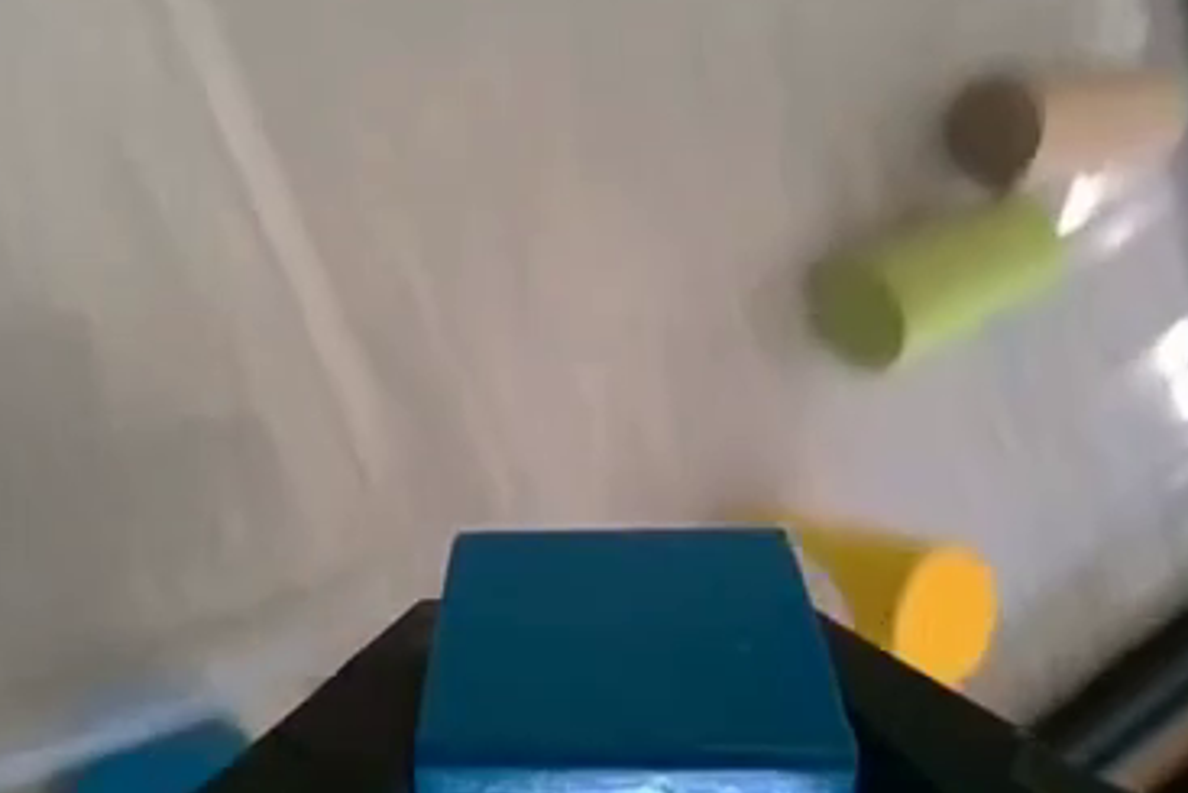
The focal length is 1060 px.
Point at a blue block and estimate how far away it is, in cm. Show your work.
Position in the image: (636, 746)
Opposite edges: (419, 775), (852, 775)
Apparent span = 852 - 419 = 433 px
Physical span ≈ 3.0 cm
Depth = focal length × physical span / apparent span = 1060 × 3.0 / 433 = 7.3 cm
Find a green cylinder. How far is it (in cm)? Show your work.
Position in the image: (911, 289)
Opposite edges: (818, 327), (1053, 234)
Apparent span = √((1053 - 818)² + (327 - 234)²) = 253 px
Physical span ≈ 6.4 cm
Depth = focal length × physical span / apparent span = 1060 × 6.4 / 253 = 26.8 cm
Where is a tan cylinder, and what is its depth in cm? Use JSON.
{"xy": [1040, 127], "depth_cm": 26.8}
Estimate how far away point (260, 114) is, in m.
0.21
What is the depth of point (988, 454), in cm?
30.7
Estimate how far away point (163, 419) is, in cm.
21.0
